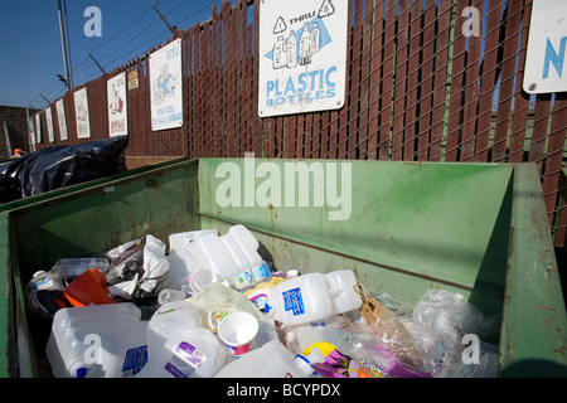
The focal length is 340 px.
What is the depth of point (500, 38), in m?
1.001
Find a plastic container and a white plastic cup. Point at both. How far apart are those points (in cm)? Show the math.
Plastic container: pixel (97, 341), depth ~ 78.4 cm
White plastic cup: pixel (238, 333), depth ~ 83.7 cm
Gap in the image plane ~ 31.4 cm
Depth gap = 83.7 - 78.4 = 5.3 cm
Straight-line distance = sqrt(gap in the image plane**2 + depth gap**2) = sqrt(31.4**2 + 5.3**2) = 31.8 cm
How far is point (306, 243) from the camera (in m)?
1.297
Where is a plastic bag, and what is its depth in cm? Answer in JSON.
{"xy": [396, 334], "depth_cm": 94.9}
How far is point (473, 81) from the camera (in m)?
1.040
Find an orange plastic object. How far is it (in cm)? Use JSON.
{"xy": [88, 290], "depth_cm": 98.3}
